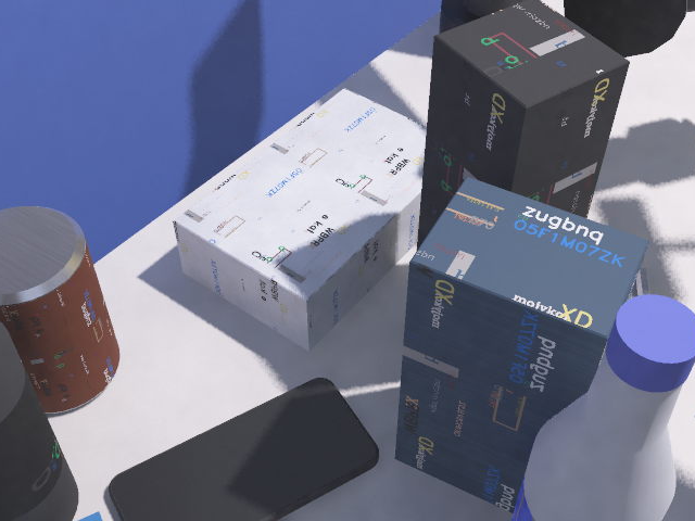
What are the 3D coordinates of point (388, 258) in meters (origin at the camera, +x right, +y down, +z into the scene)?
(0.028, -0.001, 0.619)

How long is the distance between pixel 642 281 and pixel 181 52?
482 mm

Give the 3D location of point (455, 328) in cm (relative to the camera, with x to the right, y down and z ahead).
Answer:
(5.1, 3.2, 41.9)

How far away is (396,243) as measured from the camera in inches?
24.39

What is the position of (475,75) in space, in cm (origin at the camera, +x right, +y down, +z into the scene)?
(6.3, -9.2, 44.5)

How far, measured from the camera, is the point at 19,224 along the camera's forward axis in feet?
1.67

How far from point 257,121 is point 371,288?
437 mm

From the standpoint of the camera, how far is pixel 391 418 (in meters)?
0.55

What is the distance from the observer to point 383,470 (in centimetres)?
52.6

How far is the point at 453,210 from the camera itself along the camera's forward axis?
42.5 cm

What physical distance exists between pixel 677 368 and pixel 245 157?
0.47 meters

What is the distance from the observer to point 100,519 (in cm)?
47.5

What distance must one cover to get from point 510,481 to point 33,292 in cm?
27.3

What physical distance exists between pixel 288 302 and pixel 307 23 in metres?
0.52

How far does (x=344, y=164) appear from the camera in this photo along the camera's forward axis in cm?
63.0

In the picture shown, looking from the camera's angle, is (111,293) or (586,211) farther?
(111,293)

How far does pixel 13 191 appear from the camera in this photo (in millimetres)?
775

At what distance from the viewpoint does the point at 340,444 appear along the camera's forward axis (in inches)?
20.81

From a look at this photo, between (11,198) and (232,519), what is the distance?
16.02 inches
